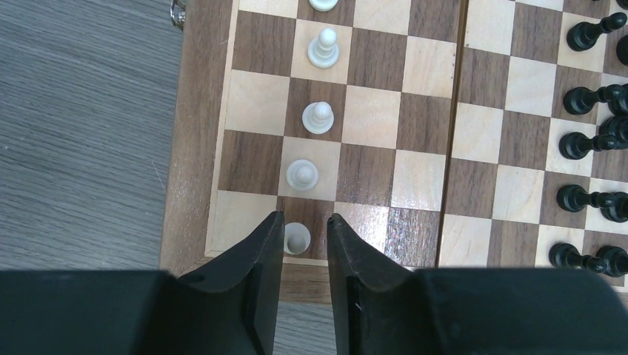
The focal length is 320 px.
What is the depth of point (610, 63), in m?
0.185
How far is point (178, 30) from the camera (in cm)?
18.3
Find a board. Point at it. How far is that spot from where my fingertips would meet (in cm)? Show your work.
Where the fingertips would meet: at (303, 220), depth: about 14.9 cm
Board: at (378, 157), depth: about 16.9 cm
Forward = object depth - fingertip depth = 16.9 - 14.9 = 2.0 cm
Right of the fingertips: about 3.9 cm
Down from the fingertips: about -3.1 cm
Straight-line distance = sqrt(forward^2 + right^2 + down^2) = sqrt(2.0^2 + 3.9^2 + (-3.1)^2) = 5.4 cm
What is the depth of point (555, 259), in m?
0.177
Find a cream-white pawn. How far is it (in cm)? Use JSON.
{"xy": [323, 51], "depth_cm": 15.4}
